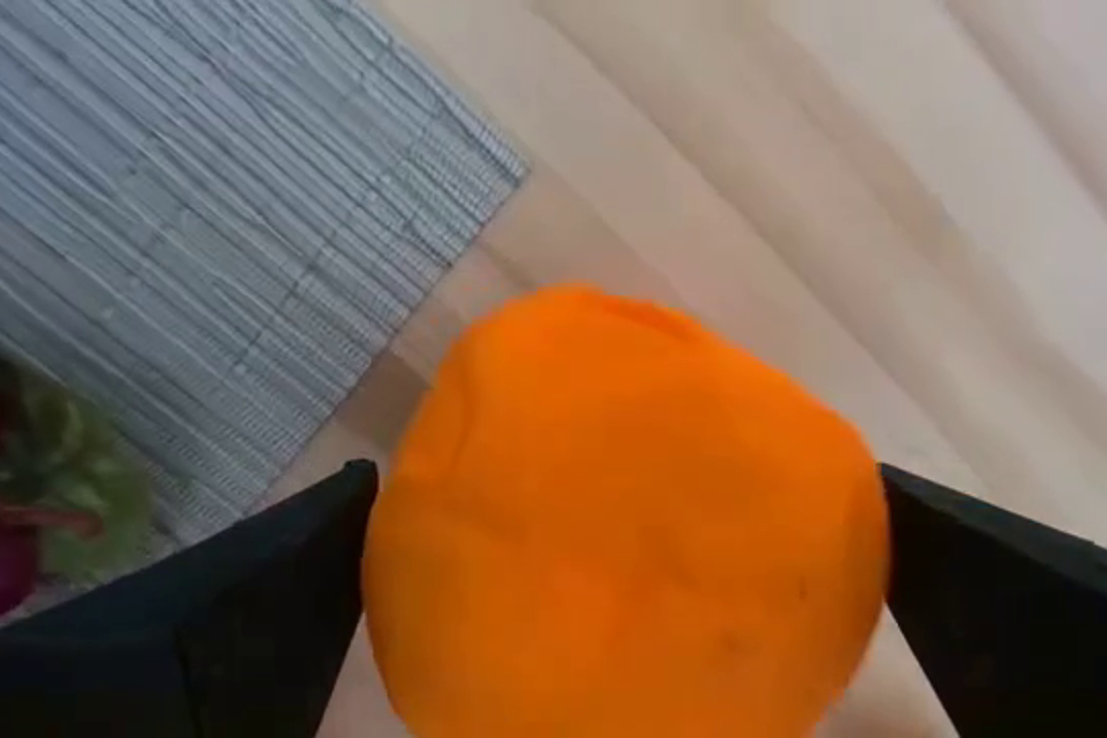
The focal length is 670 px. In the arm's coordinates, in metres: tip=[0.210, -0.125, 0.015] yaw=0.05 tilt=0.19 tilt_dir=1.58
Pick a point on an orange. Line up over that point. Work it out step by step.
Orange: at (626, 546)
Spot straight below the gripper: (629, 485)
Gap right in the image: about -0.003 m
Gap up in the image: about -0.001 m
Image right, in the arm's axes = (cos(yaw), sin(yaw)) = (cos(0.05), sin(0.05)) = (0.999, 0.050)
Image up, in the arm's axes = (-sin(yaw), cos(yaw)) = (-0.050, 0.999)
Move = gap right * image right + gap up * image up = -0.003 * (0.999, 0.050) + (-0.001) * (-0.050, 0.999) = (-0.003, -0.001) m
Target = tip + move = (0.210, -0.125) + (-0.003, -0.001) = (0.207, -0.126) m
Distance to move = sqrt((-0.003)^2 + (-0.001)^2) = 0.003 m
Lined up already (within 0.02 m)? 0.003 < 0.02, so yes
